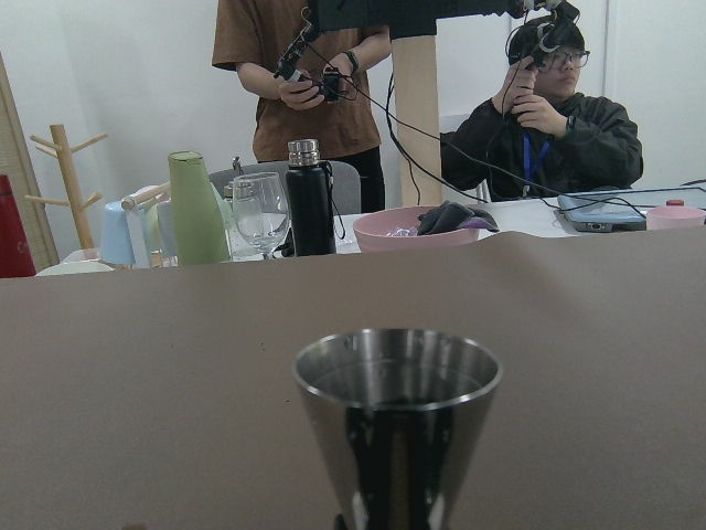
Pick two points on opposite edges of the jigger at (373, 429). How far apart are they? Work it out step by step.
Real size ≈ 3.8 cm
Endpoints: (313, 429), (480, 429)
Size in the image = 480 - 313 = 167 px
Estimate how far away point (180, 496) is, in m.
0.259
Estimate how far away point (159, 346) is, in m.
0.430
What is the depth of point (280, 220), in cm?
71.6
